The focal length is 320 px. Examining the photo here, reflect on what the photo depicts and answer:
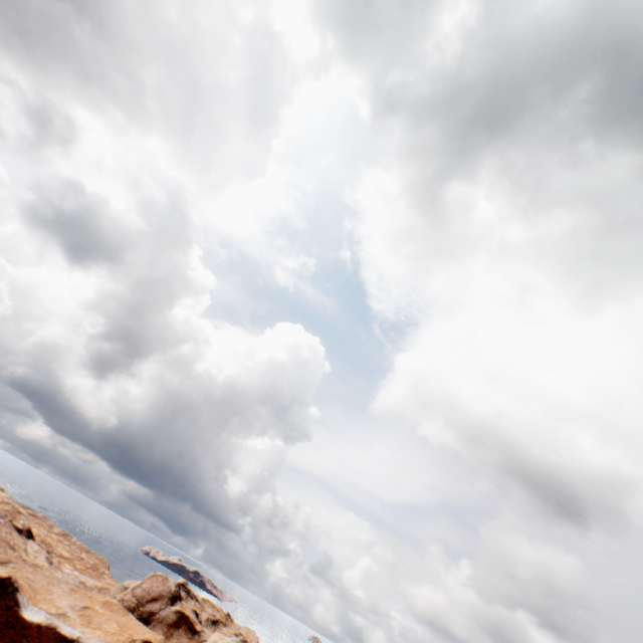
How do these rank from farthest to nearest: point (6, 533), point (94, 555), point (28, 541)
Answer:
point (94, 555) > point (28, 541) > point (6, 533)

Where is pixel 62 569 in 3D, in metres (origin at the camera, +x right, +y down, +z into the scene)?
(-25.18, 24.11, 31.30)

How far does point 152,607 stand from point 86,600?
16.8 metres

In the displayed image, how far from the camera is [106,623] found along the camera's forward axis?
24219mm

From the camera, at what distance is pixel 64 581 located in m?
27.8

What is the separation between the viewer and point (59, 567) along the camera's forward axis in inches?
1232

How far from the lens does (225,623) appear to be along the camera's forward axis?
5222cm

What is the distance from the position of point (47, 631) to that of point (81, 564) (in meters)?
34.9

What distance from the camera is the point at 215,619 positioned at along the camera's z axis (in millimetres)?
51031

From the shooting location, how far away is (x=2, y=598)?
19172 millimetres

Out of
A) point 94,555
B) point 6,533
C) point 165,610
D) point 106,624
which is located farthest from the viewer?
point 94,555

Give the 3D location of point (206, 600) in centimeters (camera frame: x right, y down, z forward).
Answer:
(-1955, 4737, 5462)

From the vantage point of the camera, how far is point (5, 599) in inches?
756

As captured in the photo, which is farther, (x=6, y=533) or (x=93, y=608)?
(x=6, y=533)

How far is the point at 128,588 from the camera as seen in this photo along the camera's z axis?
4072 cm

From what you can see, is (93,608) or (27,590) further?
(93,608)

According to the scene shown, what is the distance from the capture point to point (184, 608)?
131 feet

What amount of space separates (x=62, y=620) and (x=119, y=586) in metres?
25.7

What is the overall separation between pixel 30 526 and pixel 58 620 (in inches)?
588

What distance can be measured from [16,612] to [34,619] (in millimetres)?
1102

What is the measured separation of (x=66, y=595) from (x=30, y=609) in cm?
745

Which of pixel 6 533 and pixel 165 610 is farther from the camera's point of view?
pixel 165 610

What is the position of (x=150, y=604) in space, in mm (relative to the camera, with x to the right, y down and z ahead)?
(-20463, 33785, 38406)
